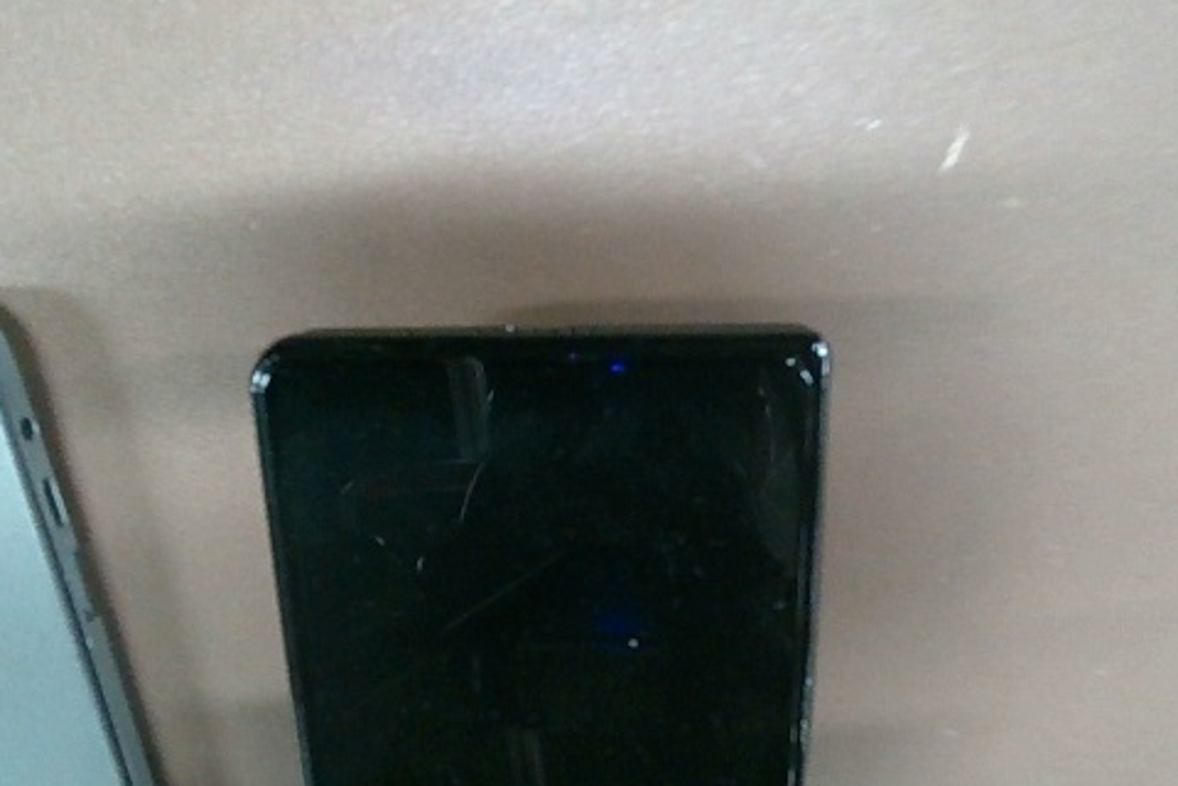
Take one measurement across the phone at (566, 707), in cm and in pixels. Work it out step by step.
True size ≈ 6.8 cm
Opposite edges: (299, 711), (809, 705)
Size in pixels = √((809 - 299)² + (711 - 705)²) = 510 px
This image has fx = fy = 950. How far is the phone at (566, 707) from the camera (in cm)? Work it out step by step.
Depth = focal length × true size / size in pixels = 950 × 6.8 / 510 = 12.7 cm
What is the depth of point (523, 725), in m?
0.126
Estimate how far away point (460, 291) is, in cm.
14.2
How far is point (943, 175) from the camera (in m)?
0.137
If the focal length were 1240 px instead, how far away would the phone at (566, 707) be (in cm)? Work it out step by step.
Depth = focal length × true size / size in pixels = 1240 × 6.8 / 510 = 16.5 cm
